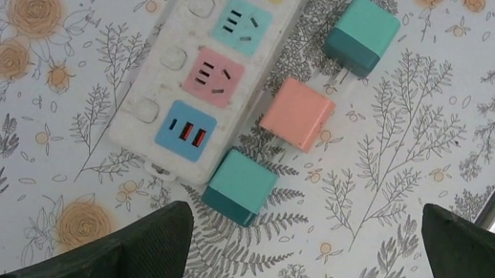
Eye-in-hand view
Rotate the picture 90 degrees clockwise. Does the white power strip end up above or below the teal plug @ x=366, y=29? above
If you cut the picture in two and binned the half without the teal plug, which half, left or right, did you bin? left
